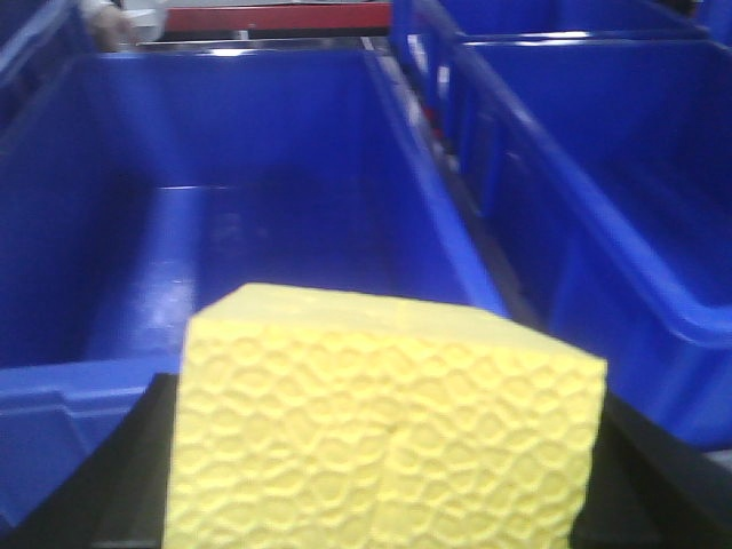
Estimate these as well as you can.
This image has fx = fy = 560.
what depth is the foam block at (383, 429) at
7.9 centimeters.
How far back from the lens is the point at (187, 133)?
69.3 centimeters.
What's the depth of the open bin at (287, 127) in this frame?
70.5 centimeters.
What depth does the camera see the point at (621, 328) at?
38.9 centimeters.
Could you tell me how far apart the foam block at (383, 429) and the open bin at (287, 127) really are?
66.0 centimeters.
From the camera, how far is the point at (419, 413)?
7.9 centimeters.
